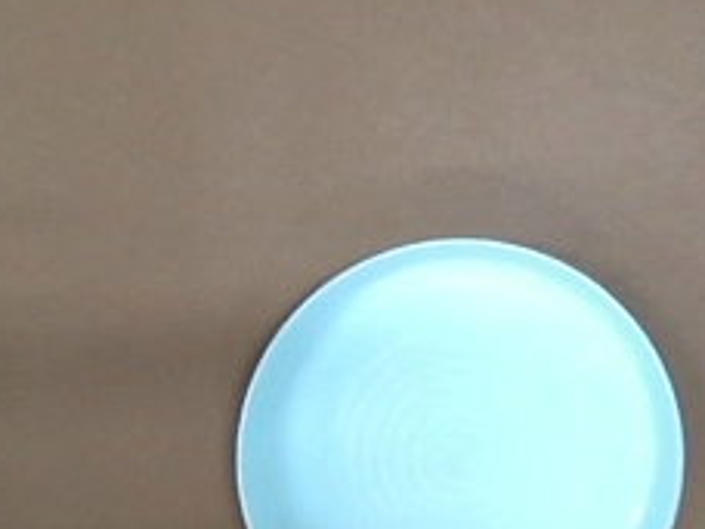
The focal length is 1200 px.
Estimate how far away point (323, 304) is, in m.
0.489
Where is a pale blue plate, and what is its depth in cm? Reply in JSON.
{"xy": [459, 437], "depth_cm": 50.8}
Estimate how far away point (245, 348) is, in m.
0.499
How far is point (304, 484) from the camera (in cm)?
50.6
